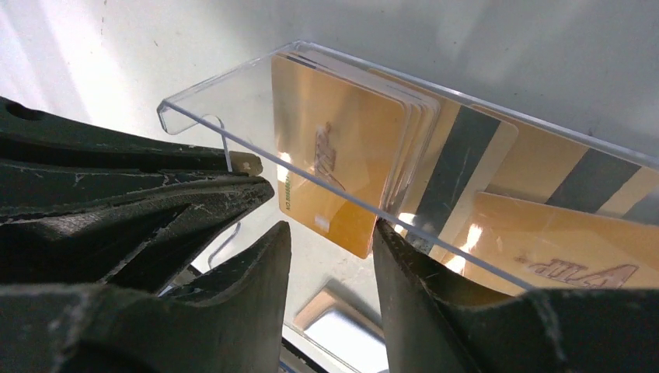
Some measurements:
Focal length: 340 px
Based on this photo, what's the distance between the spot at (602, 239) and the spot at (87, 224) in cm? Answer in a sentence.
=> I get 16.4 cm.
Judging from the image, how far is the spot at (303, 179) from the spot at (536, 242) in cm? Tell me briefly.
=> roughly 9.2 cm
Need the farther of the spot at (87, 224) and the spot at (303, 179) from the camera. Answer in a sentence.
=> It would be the spot at (303, 179).
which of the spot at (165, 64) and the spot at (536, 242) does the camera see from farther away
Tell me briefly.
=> Looks like the spot at (165, 64).
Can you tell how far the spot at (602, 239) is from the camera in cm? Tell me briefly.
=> Looks like 10.7 cm.
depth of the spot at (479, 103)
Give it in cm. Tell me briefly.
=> About 10.7 cm from the camera.
